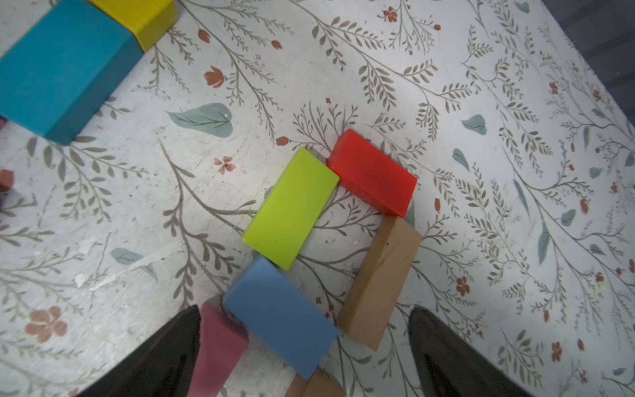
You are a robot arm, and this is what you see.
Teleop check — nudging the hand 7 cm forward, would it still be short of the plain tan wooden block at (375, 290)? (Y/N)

N.

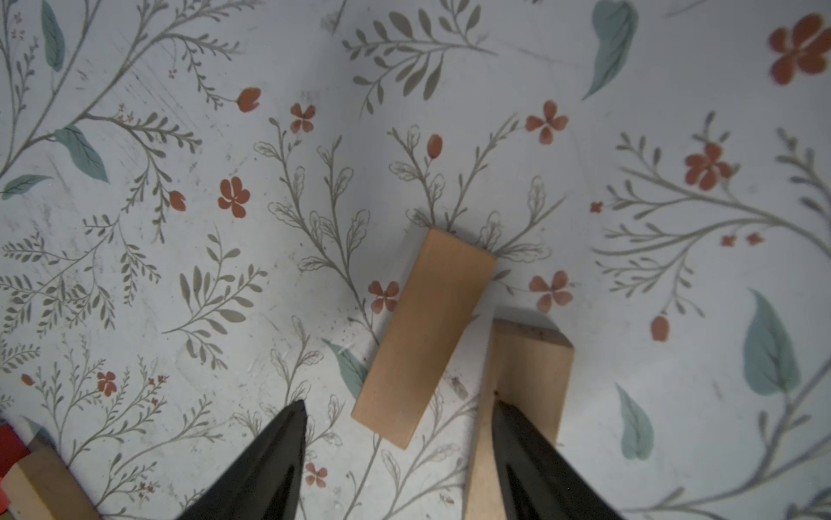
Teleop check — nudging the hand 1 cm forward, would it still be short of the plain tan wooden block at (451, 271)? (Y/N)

Y.

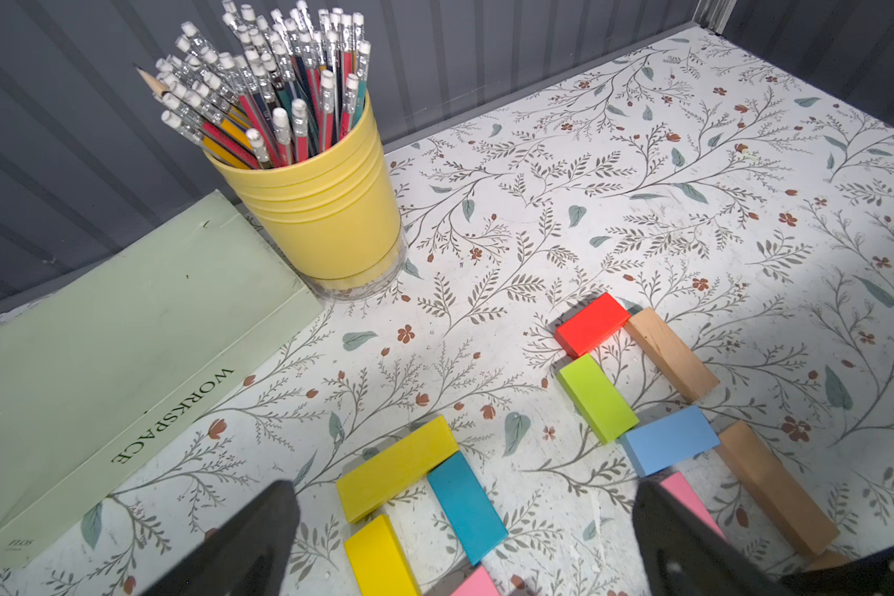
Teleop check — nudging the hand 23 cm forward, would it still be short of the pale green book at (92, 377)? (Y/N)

N.

